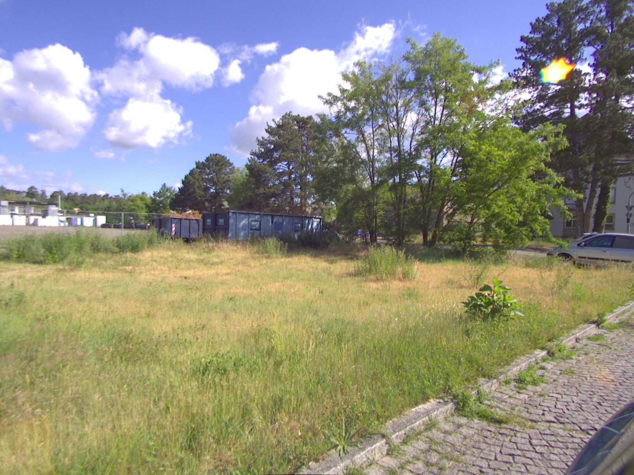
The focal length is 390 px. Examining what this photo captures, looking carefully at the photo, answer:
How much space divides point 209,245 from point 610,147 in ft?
98.2

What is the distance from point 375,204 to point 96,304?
14553mm

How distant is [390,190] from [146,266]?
11450 millimetres

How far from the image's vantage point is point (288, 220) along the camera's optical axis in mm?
21333

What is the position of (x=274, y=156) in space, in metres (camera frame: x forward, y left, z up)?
(59.56, 6.49, 11.92)

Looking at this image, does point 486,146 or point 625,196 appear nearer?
point 486,146

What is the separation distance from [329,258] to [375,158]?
1104cm

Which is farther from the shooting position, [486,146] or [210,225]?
[210,225]

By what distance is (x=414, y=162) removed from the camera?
56.3 ft

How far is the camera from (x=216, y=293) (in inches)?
323

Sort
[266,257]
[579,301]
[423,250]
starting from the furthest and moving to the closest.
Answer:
[423,250] → [266,257] → [579,301]

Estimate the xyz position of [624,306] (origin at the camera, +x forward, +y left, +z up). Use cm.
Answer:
(824, -618, -134)

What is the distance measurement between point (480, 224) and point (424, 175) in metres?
4.03

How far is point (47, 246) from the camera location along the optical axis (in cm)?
1107

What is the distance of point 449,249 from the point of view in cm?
1717

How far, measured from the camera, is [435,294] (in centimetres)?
840

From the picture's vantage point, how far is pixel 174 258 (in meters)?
13.7

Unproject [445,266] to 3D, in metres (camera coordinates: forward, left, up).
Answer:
(14.07, -4.49, -0.97)

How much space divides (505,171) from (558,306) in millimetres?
11467

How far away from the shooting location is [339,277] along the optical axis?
1109 centimetres

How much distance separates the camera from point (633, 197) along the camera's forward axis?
177ft

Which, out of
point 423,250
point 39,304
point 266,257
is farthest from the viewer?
point 423,250

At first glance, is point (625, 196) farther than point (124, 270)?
Yes
